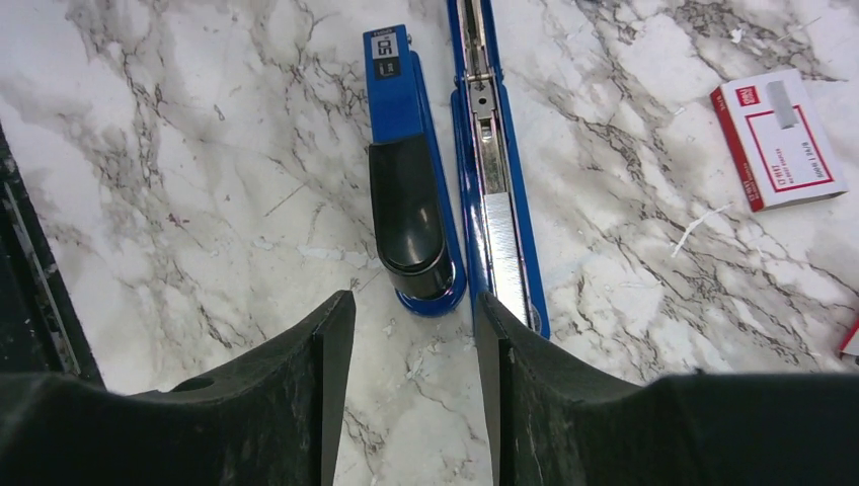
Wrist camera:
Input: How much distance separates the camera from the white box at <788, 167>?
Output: approx. 21.1 cm
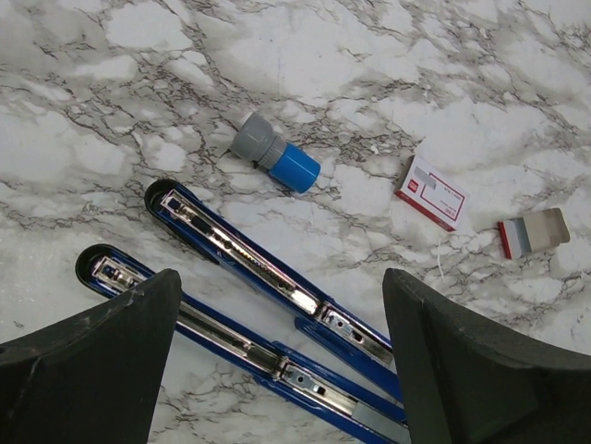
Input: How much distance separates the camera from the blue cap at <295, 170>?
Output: approx. 29.3 cm
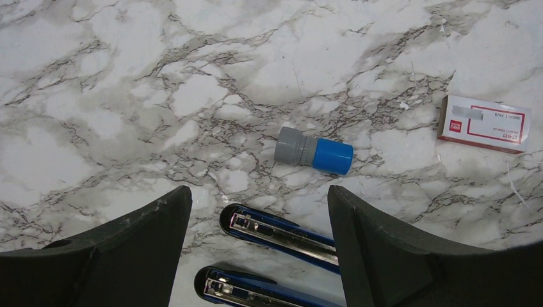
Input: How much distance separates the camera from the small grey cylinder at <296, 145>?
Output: approx. 23.5 cm
